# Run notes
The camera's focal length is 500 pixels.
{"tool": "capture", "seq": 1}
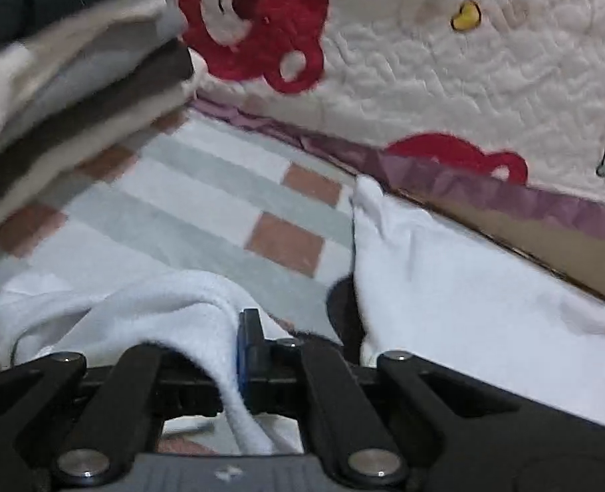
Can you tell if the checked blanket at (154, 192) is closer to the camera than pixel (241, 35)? yes
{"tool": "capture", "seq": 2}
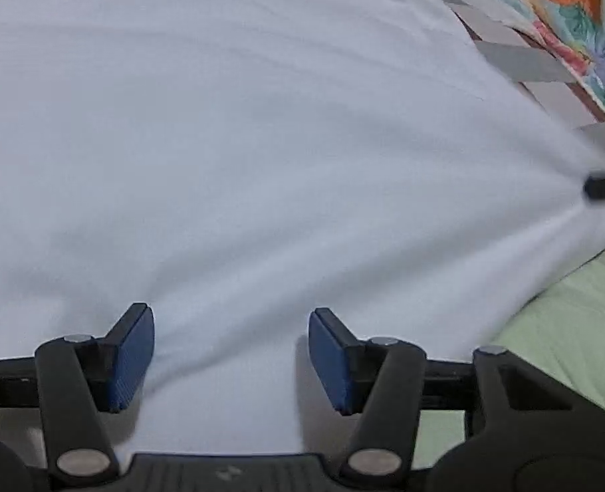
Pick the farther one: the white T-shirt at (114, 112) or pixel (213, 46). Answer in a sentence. Pixel (213, 46) is farther.
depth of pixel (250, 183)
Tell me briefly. Around 20.4 cm.
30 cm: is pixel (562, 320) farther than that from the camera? no
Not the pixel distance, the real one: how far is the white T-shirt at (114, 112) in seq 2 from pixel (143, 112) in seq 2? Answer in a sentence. I get 1.3 cm.
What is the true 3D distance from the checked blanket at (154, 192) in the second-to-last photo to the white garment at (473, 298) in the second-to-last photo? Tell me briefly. 34.6 cm
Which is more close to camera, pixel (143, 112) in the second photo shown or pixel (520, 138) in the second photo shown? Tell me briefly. Closer: pixel (143, 112) in the second photo shown
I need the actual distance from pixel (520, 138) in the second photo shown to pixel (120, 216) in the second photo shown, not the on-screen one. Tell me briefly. Roughly 25.1 cm.
